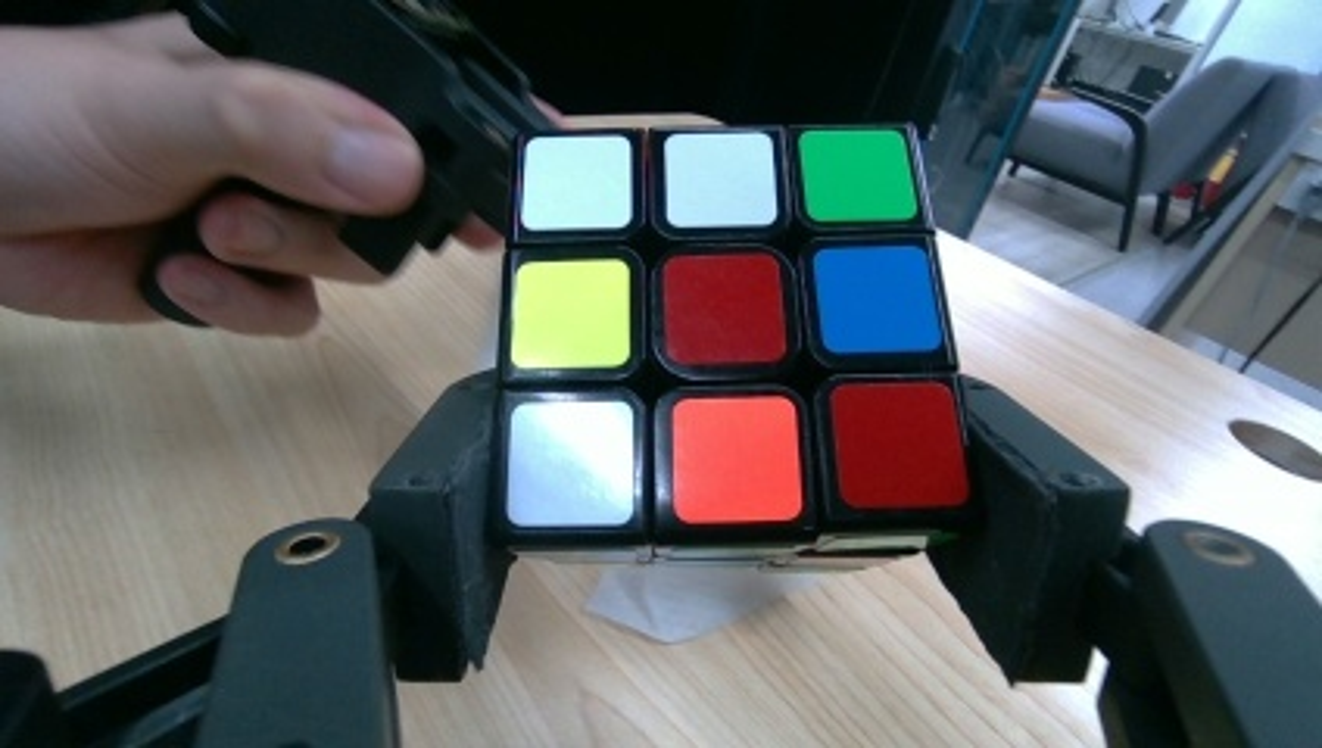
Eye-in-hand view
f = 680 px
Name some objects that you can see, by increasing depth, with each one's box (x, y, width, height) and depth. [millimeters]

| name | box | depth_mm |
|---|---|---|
| white paper piece | [586, 564, 234, 81] | 208 |
| gray armchair | [1010, 59, 271, 190] | 2802 |

